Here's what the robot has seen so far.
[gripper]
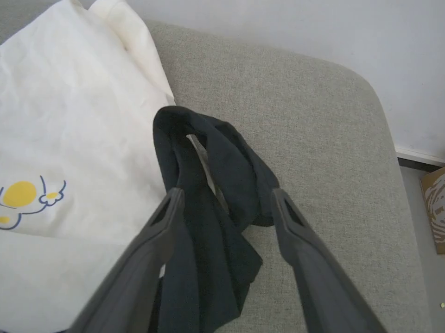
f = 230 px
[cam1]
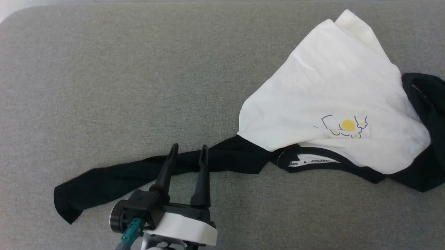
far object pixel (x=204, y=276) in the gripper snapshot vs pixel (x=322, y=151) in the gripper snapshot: Pixel (x=322, y=151) in the gripper snapshot.
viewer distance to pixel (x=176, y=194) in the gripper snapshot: 102 millimeters.
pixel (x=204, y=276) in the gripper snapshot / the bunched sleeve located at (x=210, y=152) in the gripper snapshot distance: 94 millimeters.
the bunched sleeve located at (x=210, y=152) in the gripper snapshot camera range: 189 millimeters.
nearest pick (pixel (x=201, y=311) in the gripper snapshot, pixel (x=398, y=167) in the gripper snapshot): Pixel (x=201, y=311) in the gripper snapshot.
